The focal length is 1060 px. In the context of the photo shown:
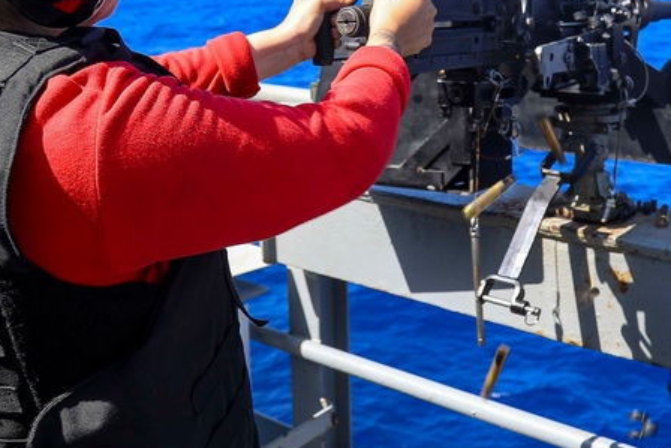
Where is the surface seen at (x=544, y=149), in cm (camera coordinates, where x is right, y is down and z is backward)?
(83, -30, -415)

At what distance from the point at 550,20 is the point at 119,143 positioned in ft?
7.16

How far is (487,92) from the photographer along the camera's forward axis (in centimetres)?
312

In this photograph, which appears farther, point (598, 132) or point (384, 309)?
point (384, 309)

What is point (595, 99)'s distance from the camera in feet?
10.7

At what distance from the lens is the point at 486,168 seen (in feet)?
10.9

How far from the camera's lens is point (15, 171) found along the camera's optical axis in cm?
144

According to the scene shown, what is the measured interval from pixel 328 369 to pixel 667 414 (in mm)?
7741

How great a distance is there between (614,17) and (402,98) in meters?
1.81

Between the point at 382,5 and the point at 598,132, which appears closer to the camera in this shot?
the point at 382,5

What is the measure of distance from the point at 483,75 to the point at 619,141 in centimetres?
113

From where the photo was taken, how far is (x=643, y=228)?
3177 mm

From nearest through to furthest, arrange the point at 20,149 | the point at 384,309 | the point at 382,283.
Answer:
1. the point at 20,149
2. the point at 382,283
3. the point at 384,309

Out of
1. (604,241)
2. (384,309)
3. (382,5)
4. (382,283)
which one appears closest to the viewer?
(382,5)

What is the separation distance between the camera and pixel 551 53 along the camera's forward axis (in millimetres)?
3099

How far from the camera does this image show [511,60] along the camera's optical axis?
3.16 metres

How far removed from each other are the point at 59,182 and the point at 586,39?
7.28 feet

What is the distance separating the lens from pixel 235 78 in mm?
2555

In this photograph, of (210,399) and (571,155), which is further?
(571,155)

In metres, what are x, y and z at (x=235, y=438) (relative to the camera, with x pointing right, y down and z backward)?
(-0.17, 0.37, -1.92)

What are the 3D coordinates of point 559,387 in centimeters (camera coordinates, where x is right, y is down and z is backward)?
(251, 182, -1184)

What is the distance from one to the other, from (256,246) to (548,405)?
24.8 feet

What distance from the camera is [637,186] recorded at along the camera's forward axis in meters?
21.3
